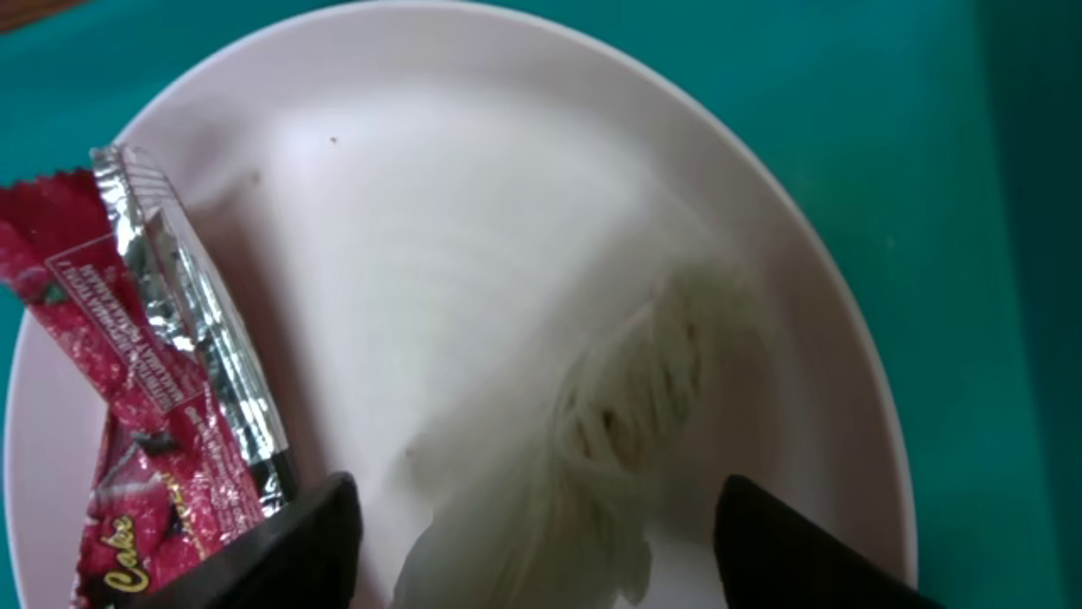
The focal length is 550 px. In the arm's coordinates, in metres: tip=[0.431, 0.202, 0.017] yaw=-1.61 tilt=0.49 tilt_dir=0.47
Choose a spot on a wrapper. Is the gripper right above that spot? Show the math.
Wrapper: at (107, 269)
Spot straight below the gripper: (550, 482)
Error right in the image ≈ -0.079 m
Error up in the image ≈ 0.041 m
Image right, in the arm's axes = (cos(yaw), sin(yaw)) = (cos(-1.61), sin(-1.61)) = (-0.039, -0.999)
Image up, in the arm's axes = (-sin(yaw), cos(yaw)) = (0.999, -0.039)
Move = error right × image right + error up × image up = -0.079 × (-0.039, -0.999) + 0.041 × (0.999, -0.039) = (0.044, 0.077) m
Goal = tip + move = (0.431, 0.202) + (0.044, 0.077) = (0.475, 0.279) m
Length of the move = √(0.044² + 0.077²) = 0.089 m
Lined up (within 0.02 m)? 0.089 ≥ 0.02, so no
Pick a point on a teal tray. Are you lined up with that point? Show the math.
Teal tray: at (900, 100)
Spot straight below the gripper: (550, 482)
Error right in the image ≈ 0.063 m
Error up in the image ≈ 0.072 m
Image right, in the arm's axes = (cos(yaw), sin(yaw)) = (cos(-1.61), sin(-1.61)) = (-0.039, -0.999)
Image up, in the arm's axes = (-sin(yaw), cos(yaw)) = (0.999, -0.039)
Move = error right × image right + error up × image up = 0.063 × (-0.039, -0.999) + 0.072 × (0.999, -0.039) = (0.069, -0.066) m
Goal = tip + move = (0.431, 0.202) + (0.069, -0.066) = (0.500, 0.136) m
Length of the move = √(0.069² + (-0.066)²) = 0.095 m
Lined up (within 0.02 m)? 0.095 ≥ 0.02, so no
